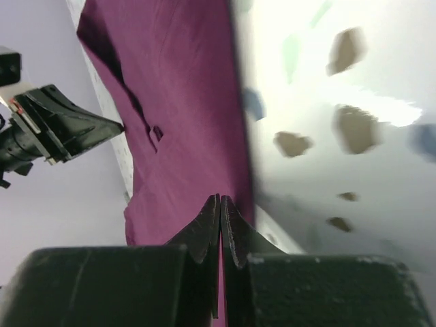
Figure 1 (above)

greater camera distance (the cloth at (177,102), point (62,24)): Point (62,24).
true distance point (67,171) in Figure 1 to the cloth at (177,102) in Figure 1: 0.682 metres.
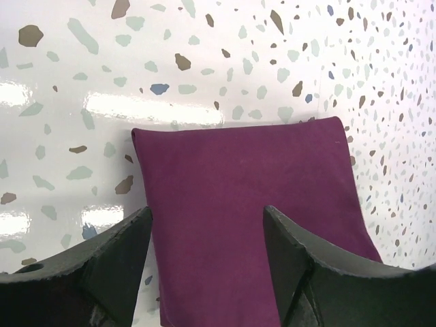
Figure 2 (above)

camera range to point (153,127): 0.268 metres.
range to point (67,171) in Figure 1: 0.714 metres.
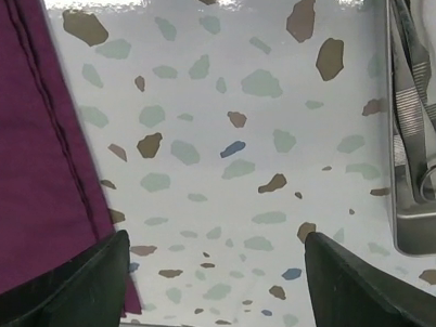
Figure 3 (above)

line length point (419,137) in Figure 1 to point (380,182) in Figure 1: 0.018 metres.
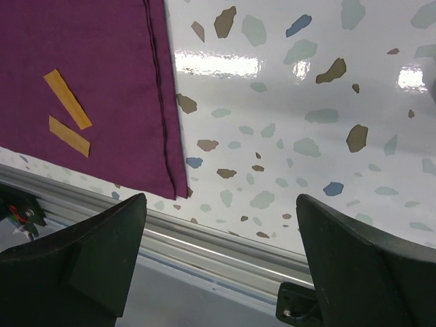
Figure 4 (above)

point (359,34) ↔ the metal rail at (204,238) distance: 0.250 metres.
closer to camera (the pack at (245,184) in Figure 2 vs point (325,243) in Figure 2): Point (325,243) in Figure 2.
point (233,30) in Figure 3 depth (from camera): 0.191 metres.
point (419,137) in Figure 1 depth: 0.065 metres.
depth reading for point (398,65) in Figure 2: 0.498 metres.
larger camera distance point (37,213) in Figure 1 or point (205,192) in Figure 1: Point (37,213) in Figure 1.
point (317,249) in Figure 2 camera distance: 0.086 metres.
